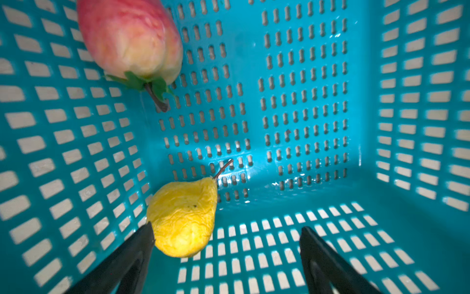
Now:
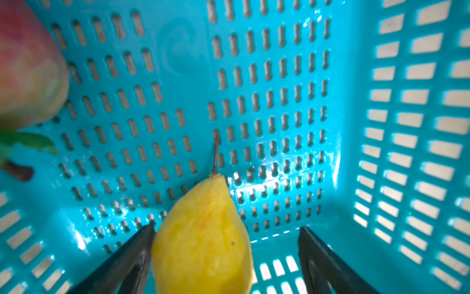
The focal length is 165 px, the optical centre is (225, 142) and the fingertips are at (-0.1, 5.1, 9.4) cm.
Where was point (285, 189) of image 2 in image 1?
[315, 150]
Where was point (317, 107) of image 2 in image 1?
[340, 82]
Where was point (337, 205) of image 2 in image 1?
[361, 167]
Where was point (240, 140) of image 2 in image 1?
[280, 107]
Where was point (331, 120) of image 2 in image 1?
[351, 93]
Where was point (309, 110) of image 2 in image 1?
[333, 85]
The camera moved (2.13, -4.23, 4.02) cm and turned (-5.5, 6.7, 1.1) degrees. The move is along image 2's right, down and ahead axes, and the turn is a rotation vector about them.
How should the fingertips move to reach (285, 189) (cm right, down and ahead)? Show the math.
Match in image 1: (315, 150)
Lens distortion: small
Corrected for the turn = (315, 150) rotated by (5.5, -6.7, -1.1) degrees = (291, 133)
Shift in y = 133 - 189 = -56 px
Pixels from centre = 133 - 142 = -9 px
Depth = (focal length · move down - pixels from centre · move ahead) / shift = (165 · (-4.23) - (-9) · 4.02) / (-56) = (-697.95 - (-36.18)) / (-56) = -661.77 / (-56) = 11.8 cm
Right of the camera ≈ 4.3 cm
Down from the camera ≈ 3.2 cm
From the fingertips = (right, down, depth) - fingertips = (4.3, 3.2, 11.8) - (-0.1, 5.1, 9.4) = (4.4, -1.9, 2.4) cm
Between the fingers? no
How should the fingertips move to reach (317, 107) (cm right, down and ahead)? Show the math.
Match in image 1: (340, 82)
Lens distortion: small, but non-square pixels can throw off triangulation
Depth ≈ 10.6 cm
Right of the camera = (x - centre x) · depth / focal length = (317 - 225) · 10.6 / 165 = 5.9 cm
Down from the camera = (y - centre y) · depth / focal length = (107 - 142) · 10.6 / 165 = -2.2 cm
From the fingertips = (right, down, depth) - fingertips = (5.9, -2.2, 10.6) - (-0.1, 5.1, 9.4) = (6.0, -7.3, 1.2) cm
Between the fingers? no
